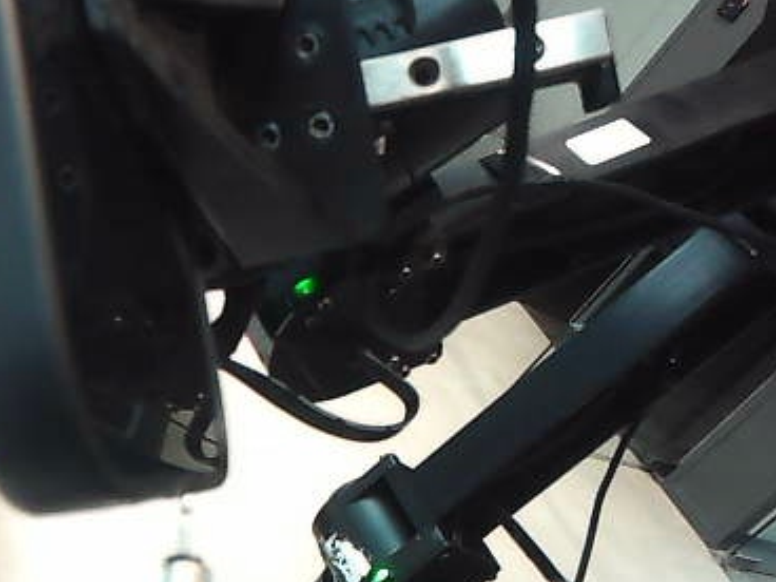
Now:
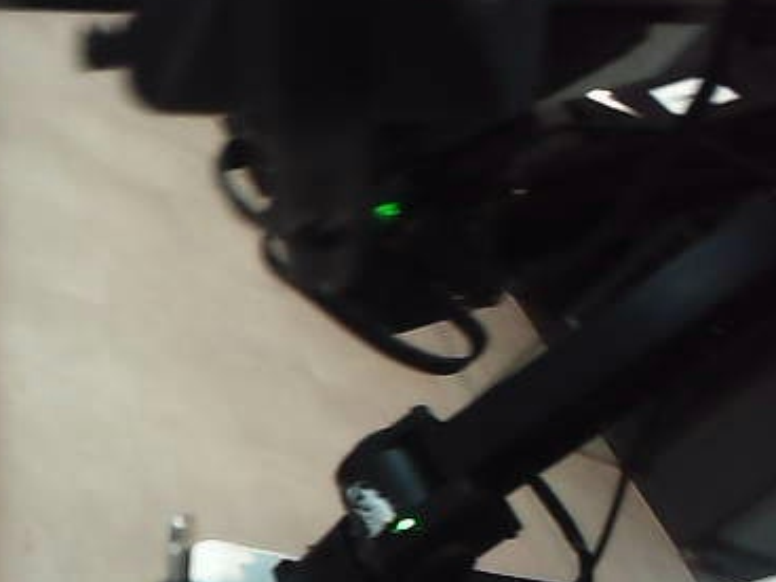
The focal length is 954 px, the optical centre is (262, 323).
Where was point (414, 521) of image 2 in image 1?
[389, 572]
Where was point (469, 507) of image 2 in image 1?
[442, 553]
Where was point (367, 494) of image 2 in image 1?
[343, 546]
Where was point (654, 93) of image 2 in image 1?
[571, 143]
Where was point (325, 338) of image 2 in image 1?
hidden
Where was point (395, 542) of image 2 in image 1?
out of view
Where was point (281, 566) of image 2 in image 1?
out of view
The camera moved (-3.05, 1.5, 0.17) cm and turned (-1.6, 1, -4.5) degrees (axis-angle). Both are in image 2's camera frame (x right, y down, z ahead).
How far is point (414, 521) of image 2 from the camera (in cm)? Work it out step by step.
In image 1: (389, 572)
Lens distortion: small
Corrected for the turn = (389, 572) rotated by (1.6, -1, 4.5) degrees = (353, 552)
Shift in x = 353 - 414 = -61 px
Pixels from centre = 353 - 262 = 91 px
Depth = (focal length * move right - pixels from centre * move ahead) / shift = (954 * (-3.05) - 91 * 0.17) / (-61) = (-2909.7 - 15.47) / (-61) = -2925.17 / (-61) = 48.0 cm
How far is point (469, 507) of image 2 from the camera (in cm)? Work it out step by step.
In image 1: (442, 553)
Lens distortion: small
Corrected for the turn = (442, 553) rotated by (1.6, -1, 4.5) degrees = (406, 537)
Shift in x = 406 - 469 = -63 px
Pixels from centre = 406 - 262 = 144 px
Depth = (focal length * move right - pixels from centre * move ahead) / shift = (954 * (-3.05) - 144 * 0.17) / (-63) = (-2909.7 - 24.48) / (-63) = -2934.18 / (-63) = 46.6 cm
